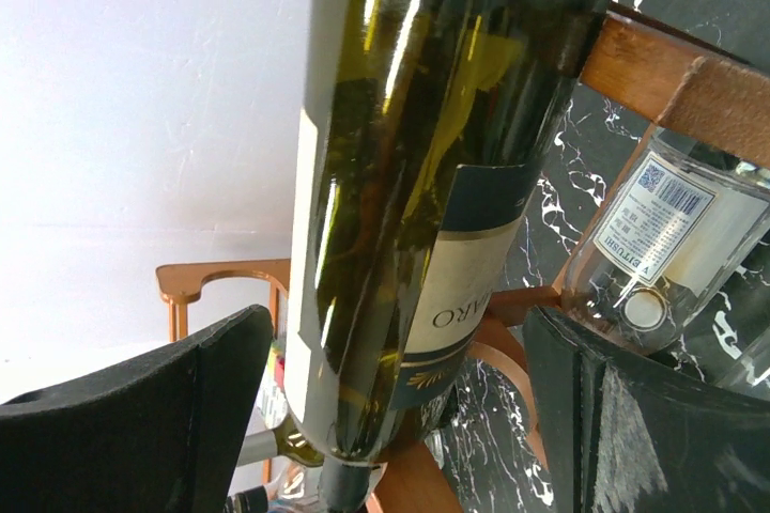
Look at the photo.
[request] What's the approach-axis offset to the bottle at (696, 203) from the fingertips? Roughly is fine.
[reply] Around 0.10 m
[request] Would you say the bottle at (696, 203) is left or right of the gripper?
[reply] Right
[request] what's the side-to-side gap from the fingers to the wine rack at (677, 80)
Roughly is fine.
[reply] 0.06 m to the right
[request] the depth at the wine rack at (677, 80)? Roughly is fine.
[reply] Around 0.09 m
